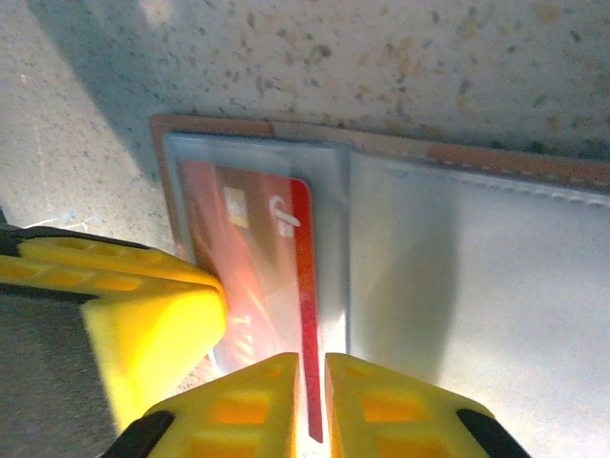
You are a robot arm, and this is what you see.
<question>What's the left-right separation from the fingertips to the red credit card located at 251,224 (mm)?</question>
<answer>left: 17 mm</answer>
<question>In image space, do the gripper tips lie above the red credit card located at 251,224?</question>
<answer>no</answer>
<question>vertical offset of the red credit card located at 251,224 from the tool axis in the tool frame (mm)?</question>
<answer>up: 29 mm</answer>
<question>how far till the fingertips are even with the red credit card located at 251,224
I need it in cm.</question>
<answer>roughly 2.4 cm</answer>
